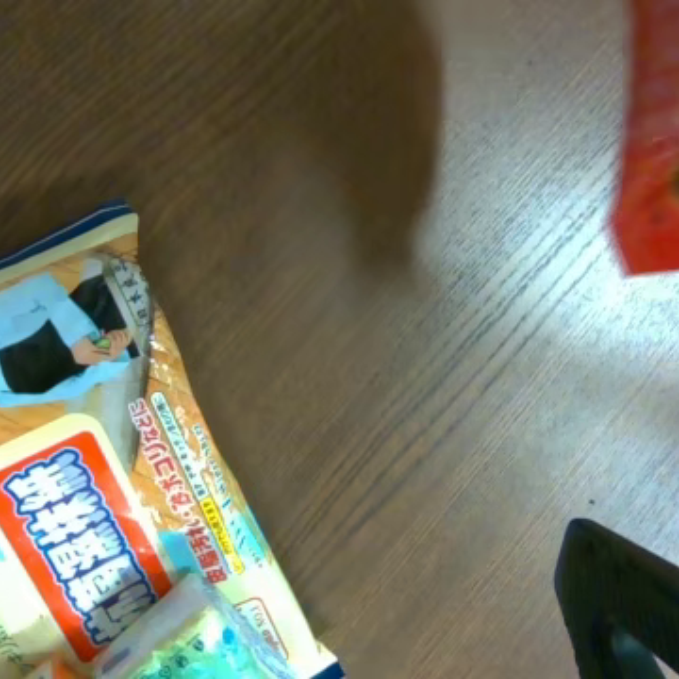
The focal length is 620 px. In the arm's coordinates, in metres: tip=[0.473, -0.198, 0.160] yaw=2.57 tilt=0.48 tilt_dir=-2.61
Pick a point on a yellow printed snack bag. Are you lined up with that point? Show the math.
Yellow printed snack bag: pixel (36, 453)
Spot straight below the gripper: (177, 422)
Gap right in the image ≈ -0.048 m
Gap up in the image ≈ -0.009 m
Image right, in the arm's axes = (cos(yaw), sin(yaw)) = (cos(2.57), sin(2.57)) = (-0.841, 0.541)
Image up, in the arm's axes = (-sin(yaw), cos(yaw)) = (-0.541, -0.841)
Move = gap right × image right + gap up × image up = -0.048 × (-0.841, 0.541) + (-0.009) × (-0.541, -0.841) = (0.045, -0.018) m
Goal = tip + move = (0.473, -0.198) + (0.045, -0.018) = (0.518, -0.216) m
Distance to move = √(0.045² + (-0.018)²) = 0.048 m
Lined up (within 0.02 m)? 0.048 ≥ 0.02, so no
